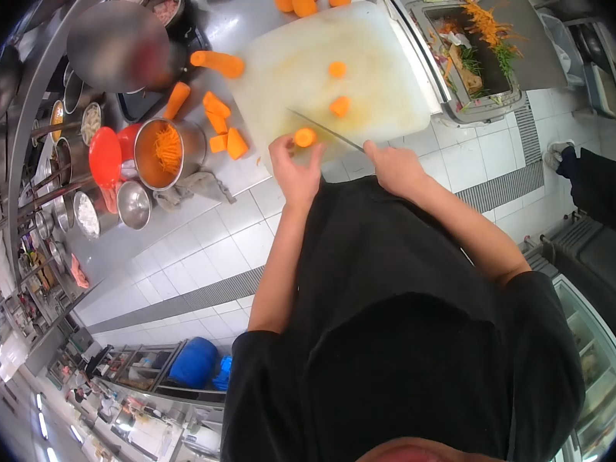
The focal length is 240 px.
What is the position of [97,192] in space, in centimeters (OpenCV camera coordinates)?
(-78.4, -15.2, 61.1)

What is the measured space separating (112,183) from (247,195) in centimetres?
112.3

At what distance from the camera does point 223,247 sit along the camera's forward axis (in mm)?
1720

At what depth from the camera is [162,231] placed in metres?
1.685

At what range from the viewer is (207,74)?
497 mm

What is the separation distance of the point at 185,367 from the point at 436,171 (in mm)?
2691

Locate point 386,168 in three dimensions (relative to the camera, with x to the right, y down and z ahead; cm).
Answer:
(14.1, -11.3, 40.3)

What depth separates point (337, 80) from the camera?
0.429 meters

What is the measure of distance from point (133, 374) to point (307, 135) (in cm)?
338.6

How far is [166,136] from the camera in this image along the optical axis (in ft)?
1.740

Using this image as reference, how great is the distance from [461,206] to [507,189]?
154.6 cm

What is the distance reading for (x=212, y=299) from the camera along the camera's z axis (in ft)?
6.650

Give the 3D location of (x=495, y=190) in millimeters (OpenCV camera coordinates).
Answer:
(1324, -300, 1277)

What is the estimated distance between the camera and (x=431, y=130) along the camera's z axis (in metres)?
1.213

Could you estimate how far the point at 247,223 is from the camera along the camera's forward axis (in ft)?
5.234

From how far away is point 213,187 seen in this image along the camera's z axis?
0.586 meters

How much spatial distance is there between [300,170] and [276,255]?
0.164 m

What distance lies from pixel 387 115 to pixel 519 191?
1663mm
